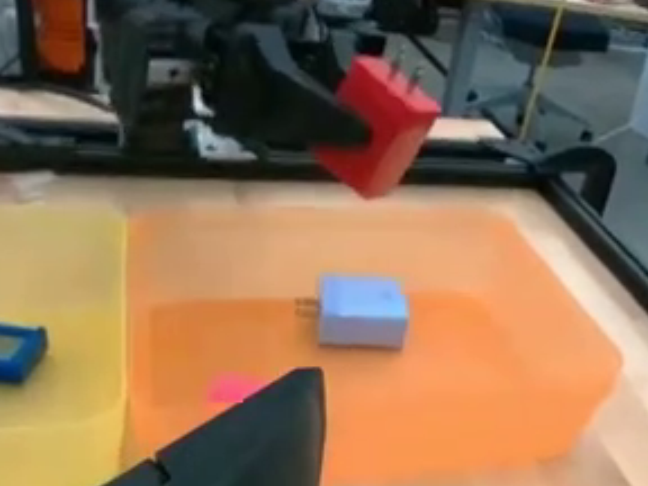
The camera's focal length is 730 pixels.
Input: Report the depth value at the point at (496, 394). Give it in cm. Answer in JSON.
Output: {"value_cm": 35.8}
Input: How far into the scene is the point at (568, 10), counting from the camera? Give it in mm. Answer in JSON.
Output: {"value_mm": 2165}
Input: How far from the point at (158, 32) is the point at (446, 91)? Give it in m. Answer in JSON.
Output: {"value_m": 2.503}
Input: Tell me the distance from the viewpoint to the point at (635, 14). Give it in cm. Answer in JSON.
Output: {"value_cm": 220.4}
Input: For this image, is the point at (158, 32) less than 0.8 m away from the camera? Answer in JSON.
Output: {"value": true}
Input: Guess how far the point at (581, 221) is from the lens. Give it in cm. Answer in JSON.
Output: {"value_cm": 64.6}
